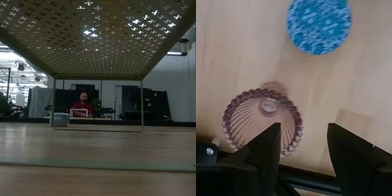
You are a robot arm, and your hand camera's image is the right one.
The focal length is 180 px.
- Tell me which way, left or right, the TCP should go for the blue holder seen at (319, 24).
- right
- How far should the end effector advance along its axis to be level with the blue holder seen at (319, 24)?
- 8.6 cm
